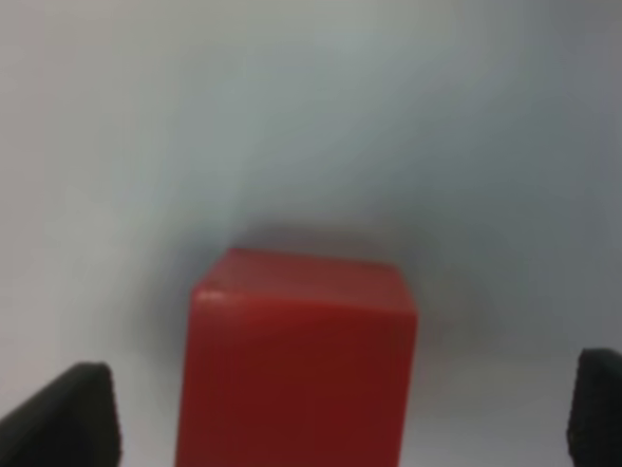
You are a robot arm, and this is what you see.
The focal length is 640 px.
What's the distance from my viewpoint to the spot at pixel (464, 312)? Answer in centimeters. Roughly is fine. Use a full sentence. The distance between the lens and the spot at pixel (464, 312) is 15 centimeters.
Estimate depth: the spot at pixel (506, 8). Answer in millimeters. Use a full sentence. The spot at pixel (506, 8) appears at a camera distance of 141 millimeters.
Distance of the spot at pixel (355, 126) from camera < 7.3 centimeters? nope
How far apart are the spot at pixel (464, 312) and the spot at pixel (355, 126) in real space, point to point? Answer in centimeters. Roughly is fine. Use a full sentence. Measured point to point, the spot at pixel (464, 312) and the spot at pixel (355, 126) are 5 centimeters apart.
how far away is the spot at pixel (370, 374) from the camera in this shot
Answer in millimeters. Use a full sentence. The depth of the spot at pixel (370, 374) is 107 millimeters.
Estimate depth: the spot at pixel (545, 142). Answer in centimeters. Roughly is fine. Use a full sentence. The range from the camera to the spot at pixel (545, 142) is 14 centimeters.
